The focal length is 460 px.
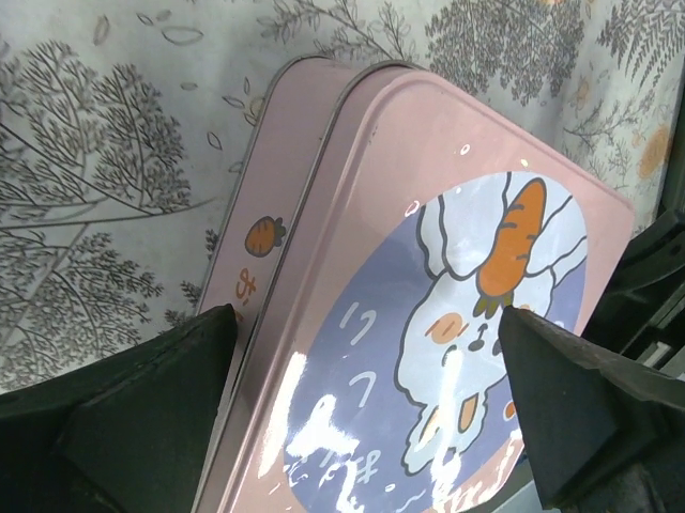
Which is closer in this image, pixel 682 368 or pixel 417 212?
pixel 417 212

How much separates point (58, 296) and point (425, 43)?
162 mm

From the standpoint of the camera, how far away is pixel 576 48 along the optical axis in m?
0.248

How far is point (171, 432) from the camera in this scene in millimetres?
104

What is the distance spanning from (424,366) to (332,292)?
5.7cm

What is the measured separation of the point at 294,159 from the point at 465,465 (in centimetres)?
16.5

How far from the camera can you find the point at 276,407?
0.133m

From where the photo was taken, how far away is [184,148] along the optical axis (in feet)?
0.492

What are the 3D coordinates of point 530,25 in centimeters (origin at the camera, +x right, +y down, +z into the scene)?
(9.3, -11.4, 21.9)

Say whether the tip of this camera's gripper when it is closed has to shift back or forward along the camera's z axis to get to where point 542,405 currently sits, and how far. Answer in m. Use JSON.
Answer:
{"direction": "back", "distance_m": 0.039}

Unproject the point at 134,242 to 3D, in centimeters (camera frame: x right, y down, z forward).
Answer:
(-6.6, -0.5, 15.3)

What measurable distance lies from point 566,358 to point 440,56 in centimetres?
14.7

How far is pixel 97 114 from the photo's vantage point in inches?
5.25

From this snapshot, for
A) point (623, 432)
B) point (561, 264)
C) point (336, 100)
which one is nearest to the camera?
point (623, 432)

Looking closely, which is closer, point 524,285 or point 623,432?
point 623,432

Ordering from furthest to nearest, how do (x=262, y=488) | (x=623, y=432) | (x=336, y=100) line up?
(x=262, y=488)
(x=336, y=100)
(x=623, y=432)

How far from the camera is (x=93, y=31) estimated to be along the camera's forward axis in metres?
0.125

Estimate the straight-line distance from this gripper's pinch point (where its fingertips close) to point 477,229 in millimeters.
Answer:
46

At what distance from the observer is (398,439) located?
175 mm

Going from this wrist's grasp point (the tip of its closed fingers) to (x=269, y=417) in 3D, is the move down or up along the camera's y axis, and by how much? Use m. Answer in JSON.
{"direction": "down", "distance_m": 0.026}

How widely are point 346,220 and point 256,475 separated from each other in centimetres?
8.2

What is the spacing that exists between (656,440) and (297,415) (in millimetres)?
98

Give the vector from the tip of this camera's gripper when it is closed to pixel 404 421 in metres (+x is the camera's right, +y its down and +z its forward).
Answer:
(0.014, 0.042, 0.023)

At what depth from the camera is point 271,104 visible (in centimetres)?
15.4

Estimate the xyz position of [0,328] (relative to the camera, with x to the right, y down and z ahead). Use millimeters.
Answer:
(-99, 21, 141)

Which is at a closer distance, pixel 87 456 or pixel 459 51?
pixel 87 456

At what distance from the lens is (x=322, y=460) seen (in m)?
0.155
